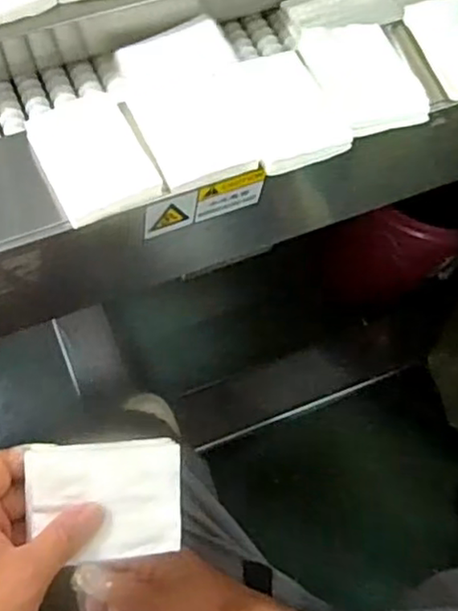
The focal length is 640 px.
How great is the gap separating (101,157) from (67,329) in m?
0.840

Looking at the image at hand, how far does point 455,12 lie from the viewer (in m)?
0.581

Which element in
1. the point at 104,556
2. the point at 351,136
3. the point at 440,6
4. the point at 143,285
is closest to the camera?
the point at 104,556

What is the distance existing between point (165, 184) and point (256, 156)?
0.241 feet

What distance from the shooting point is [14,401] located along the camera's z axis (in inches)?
52.64

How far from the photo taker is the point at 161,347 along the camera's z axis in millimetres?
1357

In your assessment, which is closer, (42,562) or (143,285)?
(42,562)

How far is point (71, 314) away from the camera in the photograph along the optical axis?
1258 mm

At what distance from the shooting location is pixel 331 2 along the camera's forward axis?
2.109ft

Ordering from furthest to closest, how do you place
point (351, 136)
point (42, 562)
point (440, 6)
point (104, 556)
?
point (440, 6) > point (351, 136) > point (104, 556) > point (42, 562)

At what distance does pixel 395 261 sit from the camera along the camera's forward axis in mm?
1360

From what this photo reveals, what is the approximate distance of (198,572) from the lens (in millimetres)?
534

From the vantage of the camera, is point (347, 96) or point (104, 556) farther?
point (347, 96)

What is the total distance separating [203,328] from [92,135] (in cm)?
91.7

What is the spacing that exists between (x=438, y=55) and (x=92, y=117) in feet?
0.981

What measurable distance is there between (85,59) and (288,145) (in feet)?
0.823

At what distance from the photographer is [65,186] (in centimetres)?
45.6

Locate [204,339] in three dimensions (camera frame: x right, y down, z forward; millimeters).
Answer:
(-62, 69, 1385)

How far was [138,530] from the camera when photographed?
0.428 meters

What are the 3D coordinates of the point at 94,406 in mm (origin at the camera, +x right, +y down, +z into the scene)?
(-284, 205, 1305)

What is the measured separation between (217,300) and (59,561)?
999mm

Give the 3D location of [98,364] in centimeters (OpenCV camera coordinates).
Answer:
(-27.6, 11.9, 130.5)

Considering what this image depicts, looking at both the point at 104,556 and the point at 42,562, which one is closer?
the point at 42,562
